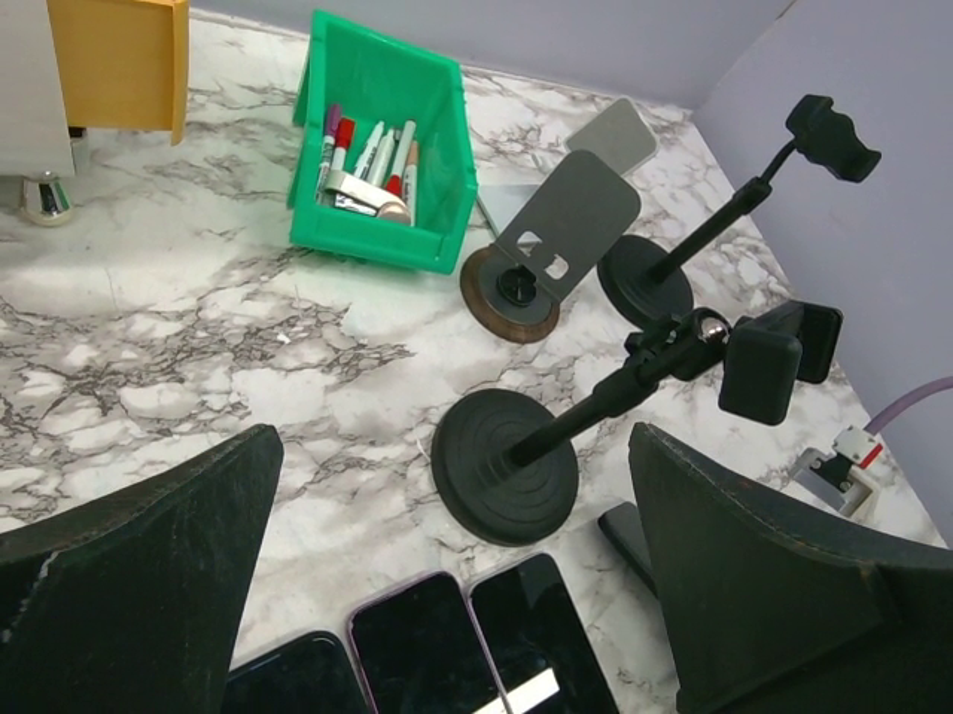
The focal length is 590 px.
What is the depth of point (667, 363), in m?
0.275
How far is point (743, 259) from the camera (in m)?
0.712
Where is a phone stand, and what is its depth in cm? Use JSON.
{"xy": [646, 286], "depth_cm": 56.6}
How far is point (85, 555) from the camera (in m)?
0.074
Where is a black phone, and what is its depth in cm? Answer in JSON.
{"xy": [422, 658], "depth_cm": 32.2}
